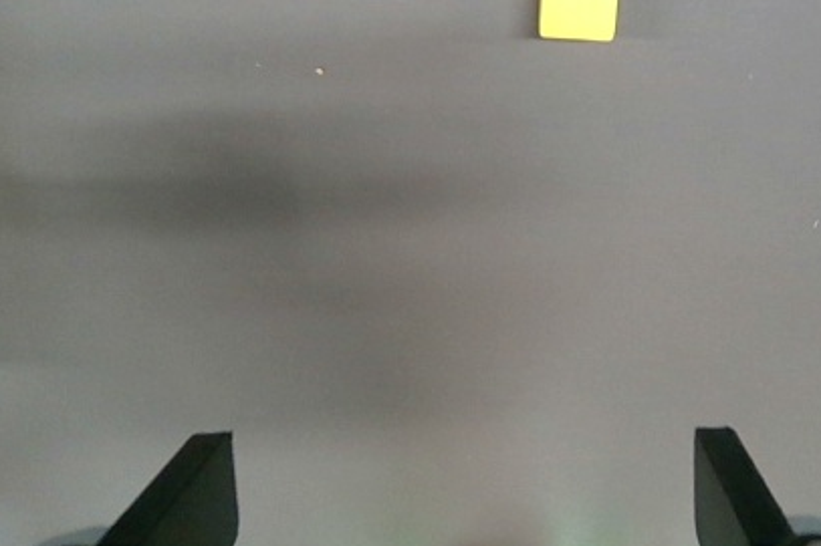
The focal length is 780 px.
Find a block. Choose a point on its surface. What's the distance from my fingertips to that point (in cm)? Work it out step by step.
Where the fingertips would meet: at (465, 444), depth ≈ 16.4 cm
Block: at (577, 3), depth ≈ 50.8 cm
Forward = object depth − fingertip depth = 50.8 − 16.4 = 34.4 cm
Right of the fingertips ≈ 5.0 cm
Down from the fingertips ≈ -16.2 cm
Distance = √(forward² + right² + down²) = √(34.4² + 5.0² + (-16.2)²) = 38.4 cm
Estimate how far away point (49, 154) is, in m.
0.593
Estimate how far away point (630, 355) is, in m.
0.631
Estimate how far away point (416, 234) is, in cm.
60.4
